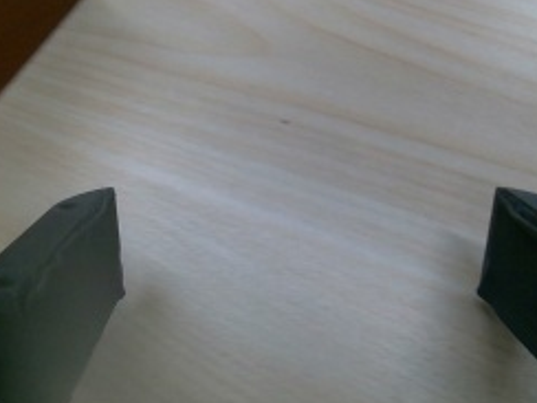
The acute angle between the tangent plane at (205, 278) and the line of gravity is 90°.
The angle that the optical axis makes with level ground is 66°.
